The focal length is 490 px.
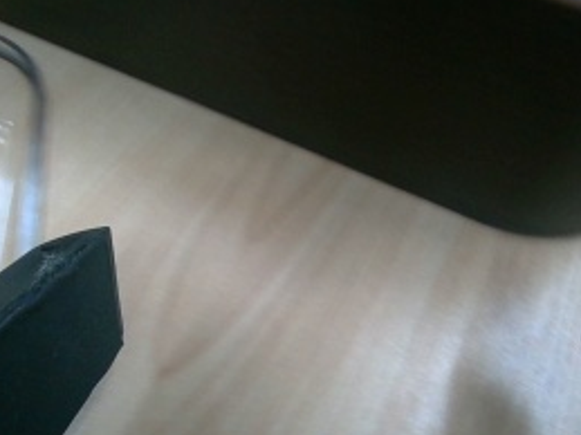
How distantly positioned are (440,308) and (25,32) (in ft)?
0.52

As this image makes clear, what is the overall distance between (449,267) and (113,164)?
9.5 cm

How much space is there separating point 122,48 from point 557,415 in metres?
0.15

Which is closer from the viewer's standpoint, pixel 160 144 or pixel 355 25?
pixel 355 25

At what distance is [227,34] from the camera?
12.1cm

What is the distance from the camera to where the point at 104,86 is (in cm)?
15.4

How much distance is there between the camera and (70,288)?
0.07 metres

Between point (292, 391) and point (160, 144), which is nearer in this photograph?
point (292, 391)

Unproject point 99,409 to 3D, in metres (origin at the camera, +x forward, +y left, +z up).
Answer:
(0.103, 0.040, -0.041)

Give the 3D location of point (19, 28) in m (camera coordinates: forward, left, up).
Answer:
(0.166, 0.090, 0.063)

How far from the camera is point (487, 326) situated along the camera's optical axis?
0.12m

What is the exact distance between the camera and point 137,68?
151 millimetres

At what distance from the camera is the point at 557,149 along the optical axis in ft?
0.33

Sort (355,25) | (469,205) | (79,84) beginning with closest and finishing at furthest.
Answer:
(355,25) < (469,205) < (79,84)

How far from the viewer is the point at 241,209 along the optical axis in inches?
5.16

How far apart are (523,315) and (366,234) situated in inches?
1.71

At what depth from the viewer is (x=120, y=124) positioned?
146 millimetres

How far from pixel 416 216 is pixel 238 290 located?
0.05m

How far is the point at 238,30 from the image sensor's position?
4.68 inches

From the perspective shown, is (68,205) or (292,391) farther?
(68,205)

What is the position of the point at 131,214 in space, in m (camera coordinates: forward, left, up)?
(0.129, 0.042, 0.001)

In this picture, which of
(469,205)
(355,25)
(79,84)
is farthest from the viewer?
(79,84)

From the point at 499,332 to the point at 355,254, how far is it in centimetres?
3.9
